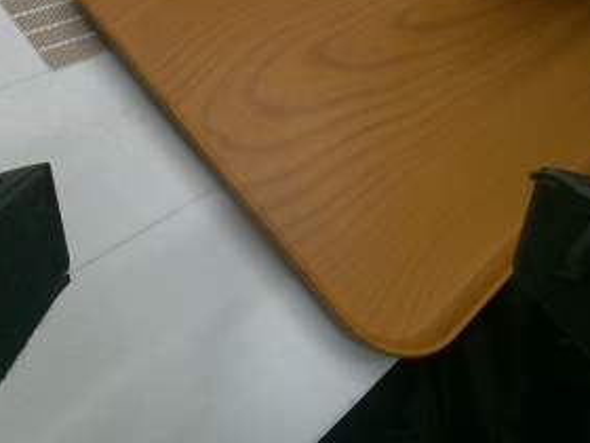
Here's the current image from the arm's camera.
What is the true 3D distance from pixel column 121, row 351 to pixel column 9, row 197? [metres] 0.106
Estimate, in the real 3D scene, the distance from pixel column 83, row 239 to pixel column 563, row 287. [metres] 0.160
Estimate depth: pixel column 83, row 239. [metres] 0.175
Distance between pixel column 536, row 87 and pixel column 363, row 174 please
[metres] 0.154
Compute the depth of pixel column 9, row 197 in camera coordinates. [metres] 0.070
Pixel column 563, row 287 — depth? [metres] 0.080
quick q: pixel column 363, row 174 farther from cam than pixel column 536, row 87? No
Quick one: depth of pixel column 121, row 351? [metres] 0.161
